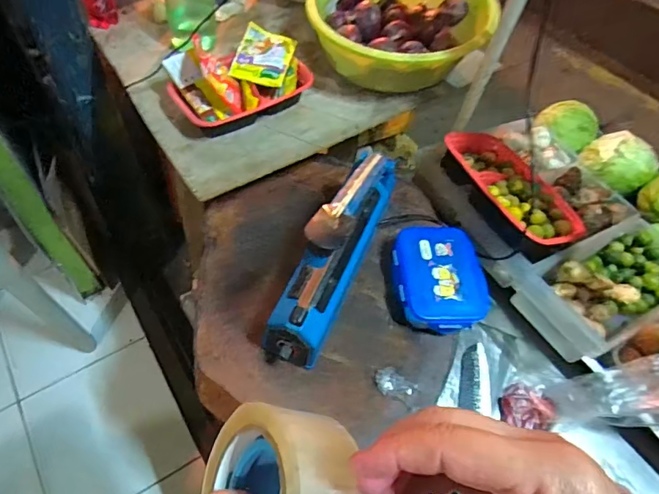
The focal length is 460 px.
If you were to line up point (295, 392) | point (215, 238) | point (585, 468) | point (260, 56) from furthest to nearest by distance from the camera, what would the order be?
point (260, 56)
point (215, 238)
point (295, 392)
point (585, 468)

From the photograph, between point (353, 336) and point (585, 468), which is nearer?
point (585, 468)

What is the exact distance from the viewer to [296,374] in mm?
582

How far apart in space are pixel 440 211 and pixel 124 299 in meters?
1.041

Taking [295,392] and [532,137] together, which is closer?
[295,392]

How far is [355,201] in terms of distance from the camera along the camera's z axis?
51.3 centimetres

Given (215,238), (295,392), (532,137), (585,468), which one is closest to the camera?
(585,468)

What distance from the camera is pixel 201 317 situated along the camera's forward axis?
1.958ft

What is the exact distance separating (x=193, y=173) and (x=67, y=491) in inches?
38.00

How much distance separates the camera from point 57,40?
811 mm

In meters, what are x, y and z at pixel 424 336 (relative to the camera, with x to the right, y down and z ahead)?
(0.120, 0.117, 0.631)

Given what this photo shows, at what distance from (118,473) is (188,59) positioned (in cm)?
103.5

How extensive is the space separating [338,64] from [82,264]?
91.5 centimetres

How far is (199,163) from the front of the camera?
2.222 ft

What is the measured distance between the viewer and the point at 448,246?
66.1 cm

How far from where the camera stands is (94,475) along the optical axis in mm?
1108

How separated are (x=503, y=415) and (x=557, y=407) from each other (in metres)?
0.067

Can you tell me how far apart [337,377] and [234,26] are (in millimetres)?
701

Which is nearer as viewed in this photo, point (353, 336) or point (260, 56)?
point (353, 336)

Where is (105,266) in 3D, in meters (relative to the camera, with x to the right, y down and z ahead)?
(-0.706, 0.061, 1.353)

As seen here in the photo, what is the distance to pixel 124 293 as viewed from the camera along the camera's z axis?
1.386 metres

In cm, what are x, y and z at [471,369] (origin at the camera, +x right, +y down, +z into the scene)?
(20.0, 17.9, 71.0)

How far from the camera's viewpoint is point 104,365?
1234 millimetres
